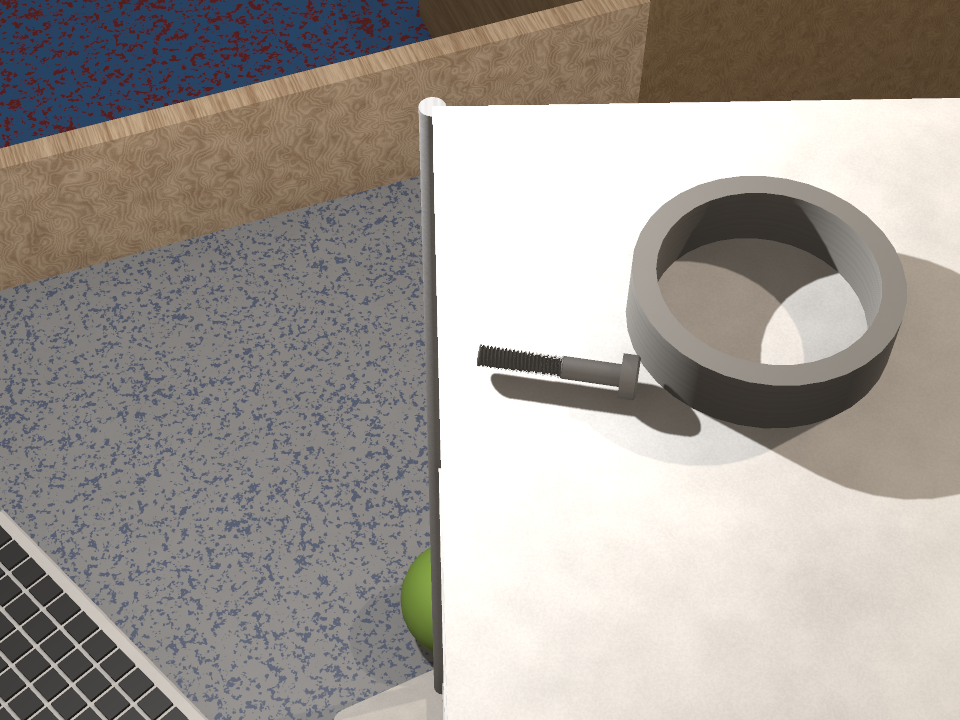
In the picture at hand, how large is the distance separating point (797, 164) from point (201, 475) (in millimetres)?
629

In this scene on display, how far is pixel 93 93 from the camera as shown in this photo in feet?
8.253

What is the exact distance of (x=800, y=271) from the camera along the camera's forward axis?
22.58 inches

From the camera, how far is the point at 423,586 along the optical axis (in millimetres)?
999

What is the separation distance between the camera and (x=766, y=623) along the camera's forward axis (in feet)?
1.601

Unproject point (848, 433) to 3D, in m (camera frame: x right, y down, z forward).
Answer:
(0.122, 0.024, 0.531)

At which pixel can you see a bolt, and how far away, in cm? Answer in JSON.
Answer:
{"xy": [567, 368], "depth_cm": 53.3}

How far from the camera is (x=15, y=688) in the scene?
100.9cm

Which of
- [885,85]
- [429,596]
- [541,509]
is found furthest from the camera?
[885,85]

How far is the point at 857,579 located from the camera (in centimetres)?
49.8

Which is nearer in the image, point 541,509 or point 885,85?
point 541,509

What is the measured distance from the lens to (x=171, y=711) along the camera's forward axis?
100.0 centimetres

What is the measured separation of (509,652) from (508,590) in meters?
0.021

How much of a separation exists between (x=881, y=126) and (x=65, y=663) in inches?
25.41

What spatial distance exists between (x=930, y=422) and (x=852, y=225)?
0.074 metres

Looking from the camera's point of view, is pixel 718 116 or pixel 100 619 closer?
pixel 718 116

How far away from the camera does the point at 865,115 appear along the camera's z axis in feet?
2.040

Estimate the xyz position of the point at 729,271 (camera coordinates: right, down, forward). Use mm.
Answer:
(89, -32, 573)
